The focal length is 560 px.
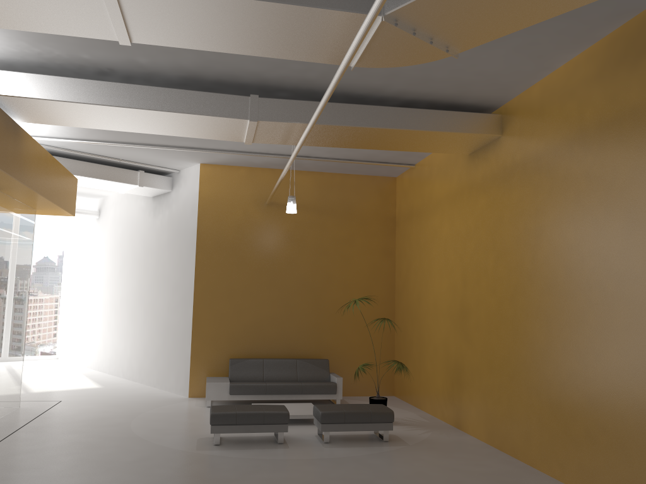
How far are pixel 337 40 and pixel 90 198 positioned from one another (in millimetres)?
12026

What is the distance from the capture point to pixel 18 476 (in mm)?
5651

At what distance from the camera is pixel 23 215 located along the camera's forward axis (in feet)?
29.2

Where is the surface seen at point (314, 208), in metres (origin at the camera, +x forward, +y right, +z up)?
(11.35, -0.17, 0.68)

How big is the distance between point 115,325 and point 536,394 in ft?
33.6

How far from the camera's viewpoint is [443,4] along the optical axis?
4292mm

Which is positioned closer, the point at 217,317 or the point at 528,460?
the point at 528,460

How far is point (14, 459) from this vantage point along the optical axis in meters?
6.24

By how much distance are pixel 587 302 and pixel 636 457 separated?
1470 mm

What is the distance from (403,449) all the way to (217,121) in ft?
15.5

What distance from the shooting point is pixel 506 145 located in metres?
7.32

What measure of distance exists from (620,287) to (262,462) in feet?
13.7

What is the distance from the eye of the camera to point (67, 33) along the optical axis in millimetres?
4898

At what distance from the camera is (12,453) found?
255 inches

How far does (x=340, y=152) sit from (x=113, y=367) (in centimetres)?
779

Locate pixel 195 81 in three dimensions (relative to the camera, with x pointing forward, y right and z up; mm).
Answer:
(6913, -1579, 1984)

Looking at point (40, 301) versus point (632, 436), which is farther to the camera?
point (40, 301)

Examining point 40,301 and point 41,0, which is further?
point 40,301

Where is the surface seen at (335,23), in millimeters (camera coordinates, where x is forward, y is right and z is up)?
(4607, 106, 1805)

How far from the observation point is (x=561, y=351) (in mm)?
5981

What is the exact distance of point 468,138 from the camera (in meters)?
7.56

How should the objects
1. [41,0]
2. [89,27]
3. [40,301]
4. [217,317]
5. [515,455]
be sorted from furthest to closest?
[40,301] → [217,317] → [515,455] → [89,27] → [41,0]

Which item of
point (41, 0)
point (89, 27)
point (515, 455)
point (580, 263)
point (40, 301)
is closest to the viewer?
point (41, 0)
